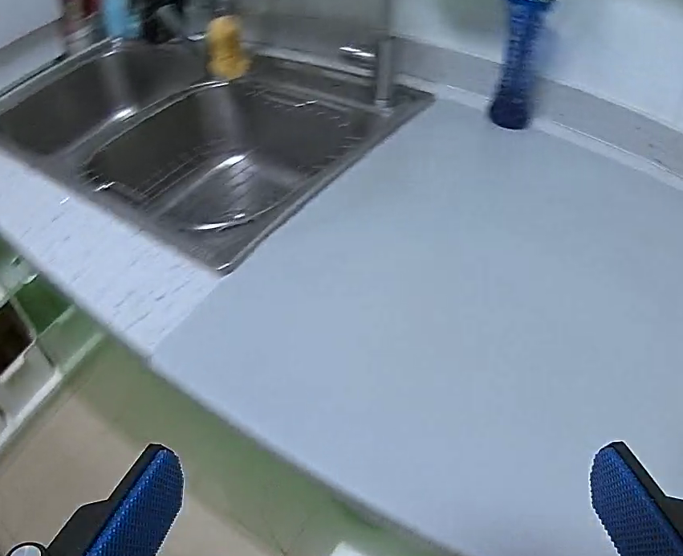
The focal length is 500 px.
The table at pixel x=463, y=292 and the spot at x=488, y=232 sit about 8.4 cm from each other.
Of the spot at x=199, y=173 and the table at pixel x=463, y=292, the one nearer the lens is the table at pixel x=463, y=292.
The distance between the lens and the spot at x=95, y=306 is 38.6 cm.
